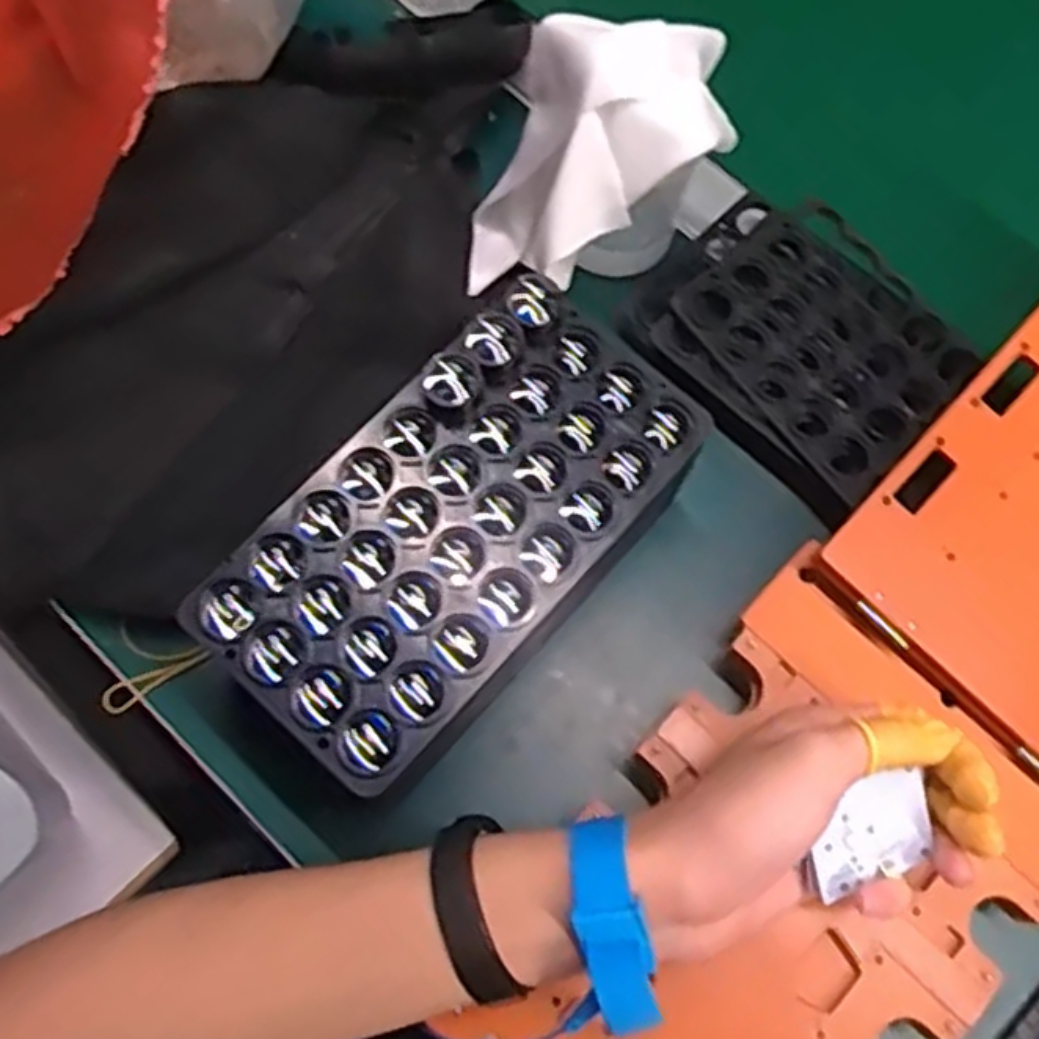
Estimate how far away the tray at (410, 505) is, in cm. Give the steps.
Opposite edges: (631, 351), (270, 715)
True size ≈ 19.2 cm
Apparent size = sqrt((631 - 270)^2 + (715 - 351)^2) = 513 px
Focal length ≈ 1020 px
Distance from the camera = focal length * true size / apparent size = 1020 * 19.2 / 513 = 38.2 cm
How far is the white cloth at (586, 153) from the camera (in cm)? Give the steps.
Opposite edges: (562, 13), (562, 289)
True size ≈ 12.4 cm
Apparent size = 289 - 13 = 276 px
Distance from the camera = focal length * true size / apparent size = 1020 * 12.4 / 276 = 45.8 cm
